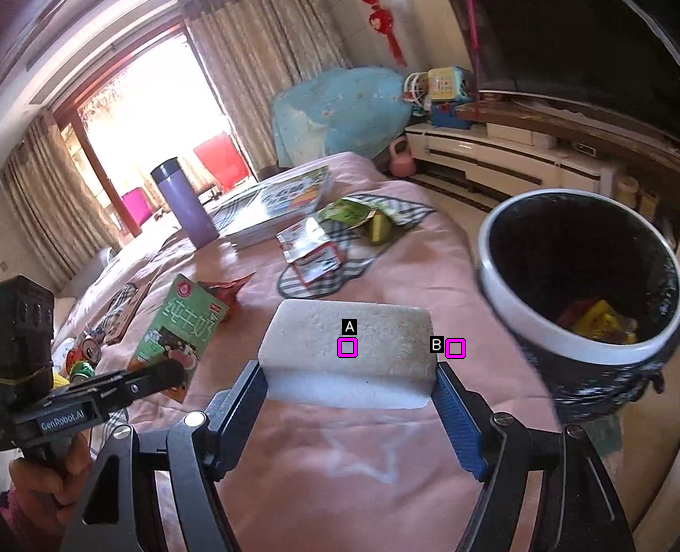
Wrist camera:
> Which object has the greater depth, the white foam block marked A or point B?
Point B
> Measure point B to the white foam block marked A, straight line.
0.086 m
